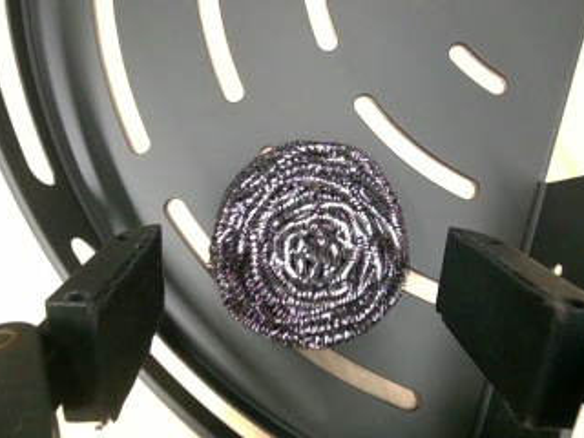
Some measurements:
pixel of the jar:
not in view
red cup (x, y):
no red cup in this image
dark slotted tray in view:
YES
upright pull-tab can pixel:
not in this picture
lens-to-spot at pixel column 316, row 380 distance:
14.7 centimeters
the spot at pixel column 165, row 55 vs the spot at pixel column 139, row 281 nearer:
the spot at pixel column 139, row 281
